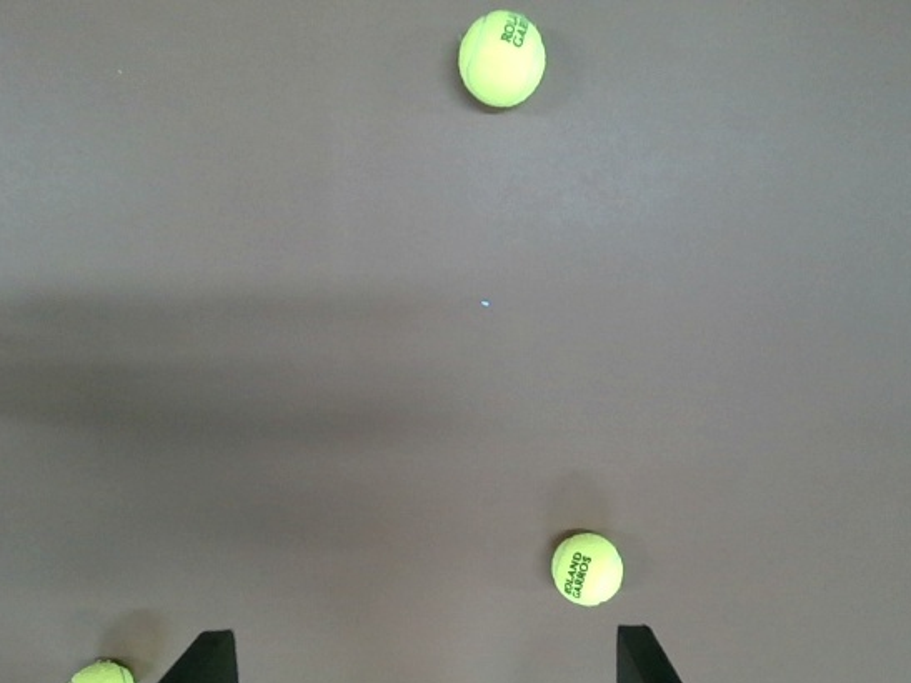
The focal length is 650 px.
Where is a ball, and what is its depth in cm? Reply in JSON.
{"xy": [587, 562], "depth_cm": 60.7}
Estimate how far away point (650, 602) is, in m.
0.681
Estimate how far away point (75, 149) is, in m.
0.550
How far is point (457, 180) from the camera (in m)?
0.563
